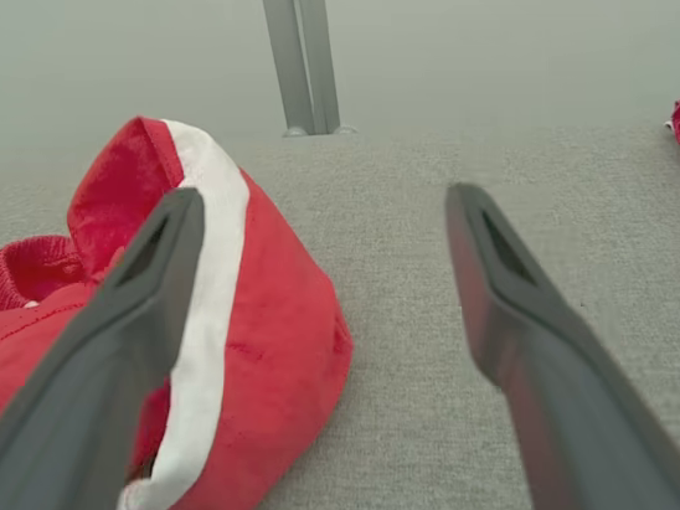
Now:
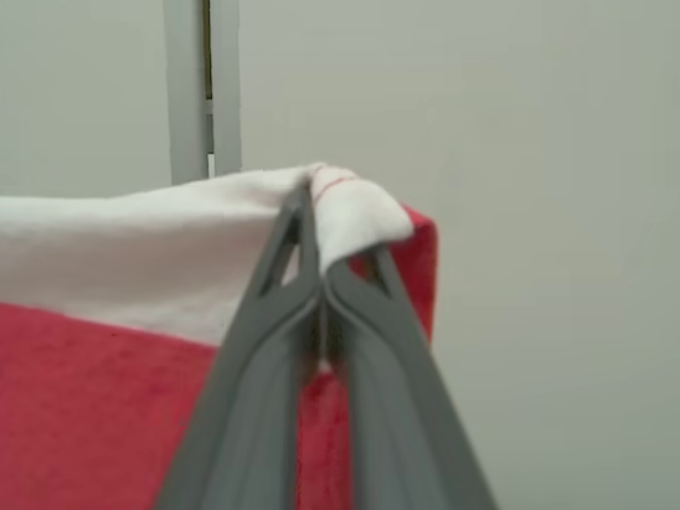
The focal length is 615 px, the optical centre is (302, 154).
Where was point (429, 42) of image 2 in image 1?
out of view
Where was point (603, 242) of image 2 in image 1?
out of view
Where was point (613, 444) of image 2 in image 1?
out of view
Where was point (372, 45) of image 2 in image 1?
out of view
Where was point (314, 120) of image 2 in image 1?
out of view
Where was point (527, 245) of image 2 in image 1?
out of view
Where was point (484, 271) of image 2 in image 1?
out of view
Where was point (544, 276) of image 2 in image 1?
out of view
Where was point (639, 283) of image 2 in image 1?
out of view
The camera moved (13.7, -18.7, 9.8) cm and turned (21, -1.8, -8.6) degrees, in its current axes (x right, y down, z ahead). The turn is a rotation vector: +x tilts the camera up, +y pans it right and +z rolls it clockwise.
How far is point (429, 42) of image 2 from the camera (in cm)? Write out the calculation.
Match in image 1: out of view, so can't triangulate
Estimated depth ≈ 58.4 cm
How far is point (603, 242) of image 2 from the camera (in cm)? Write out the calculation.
Match in image 1: out of view, so can't triangulate
Estimated depth ≈ 55.7 cm
